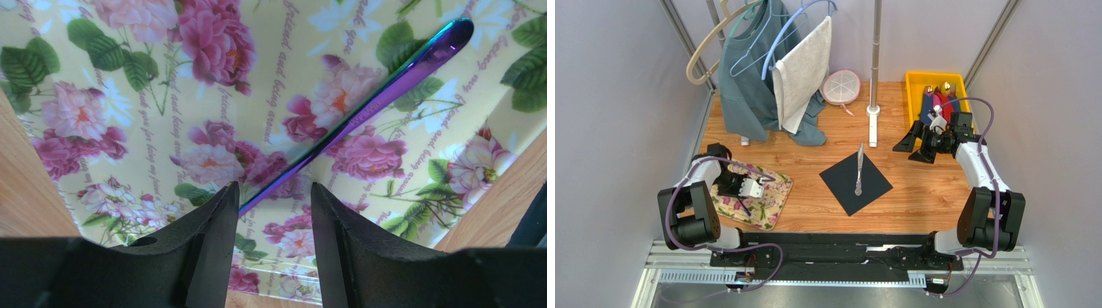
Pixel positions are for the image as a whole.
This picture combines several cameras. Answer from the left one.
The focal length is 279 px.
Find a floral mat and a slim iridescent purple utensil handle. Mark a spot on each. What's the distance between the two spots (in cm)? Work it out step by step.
Floral mat: pixel (160, 115), depth ≈ 13.0 cm
Slim iridescent purple utensil handle: pixel (387, 85), depth ≈ 11.0 cm
Difference across the image ≈ 9.9 cm
Depth difference = 13.0 - 11.0 = 2.0 cm
Distance = sqrt(difference across the image^2 + depth difference^2) = sqrt(9.9^2 + 2.0^2) = 10.1 cm
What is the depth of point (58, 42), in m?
0.113
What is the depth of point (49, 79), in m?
0.124
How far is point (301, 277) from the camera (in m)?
0.217
